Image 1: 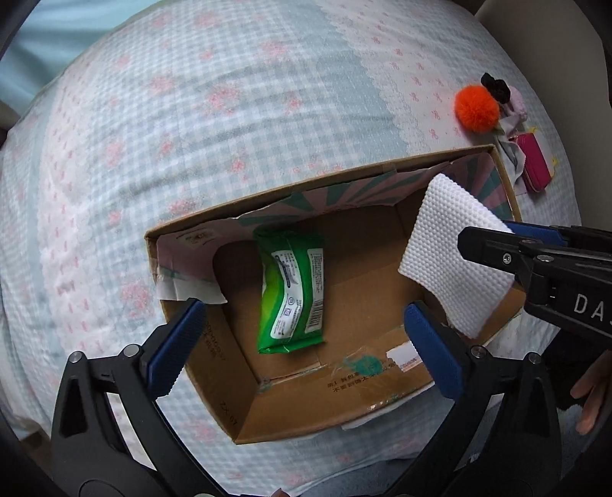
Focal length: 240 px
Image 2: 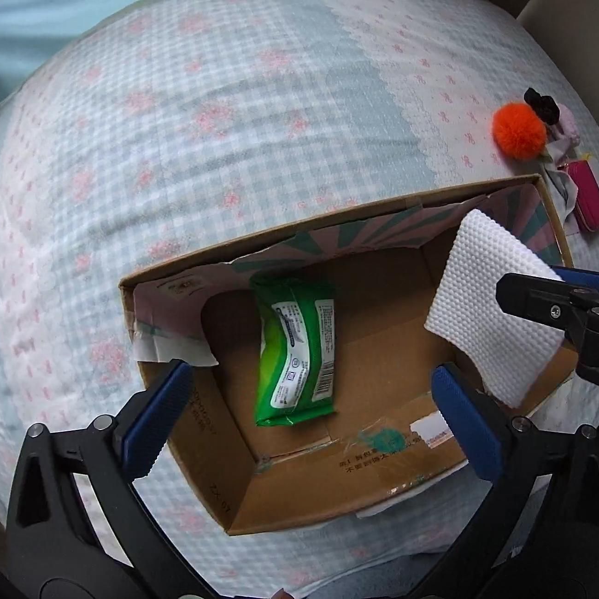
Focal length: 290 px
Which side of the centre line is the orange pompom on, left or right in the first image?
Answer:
right
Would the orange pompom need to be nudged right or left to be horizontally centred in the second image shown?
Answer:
left
